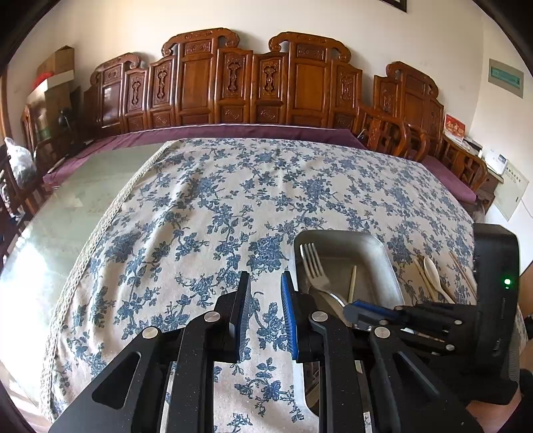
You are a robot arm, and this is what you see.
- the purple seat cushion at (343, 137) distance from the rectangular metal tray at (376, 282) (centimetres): 101
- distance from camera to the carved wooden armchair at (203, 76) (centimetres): 98
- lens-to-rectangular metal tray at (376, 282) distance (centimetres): 24
